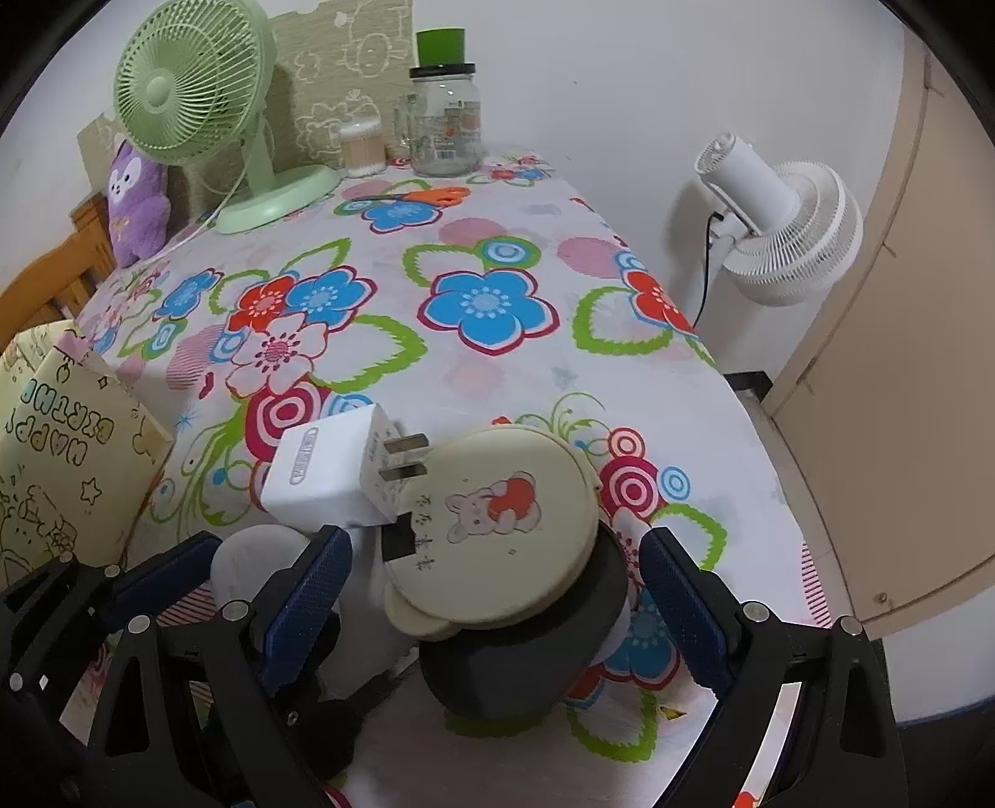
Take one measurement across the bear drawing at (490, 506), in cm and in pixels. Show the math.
Real size ≈ 2.7 cm
Edges: (454, 512), (535, 499)
Size in the image = √((535 − 454)² + (512 − 499)²) = 82 px
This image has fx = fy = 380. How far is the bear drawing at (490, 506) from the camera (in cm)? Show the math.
Depth = focal length × real size / size in the image = 380 × 2.7 / 82 = 12.5 cm
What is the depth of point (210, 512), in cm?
14.0
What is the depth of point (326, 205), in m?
0.34
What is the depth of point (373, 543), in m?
0.14
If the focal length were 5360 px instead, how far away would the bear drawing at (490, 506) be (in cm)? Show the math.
Depth = focal length × real size / size in the image = 5360 × 2.7 / 82 = 176.5 cm
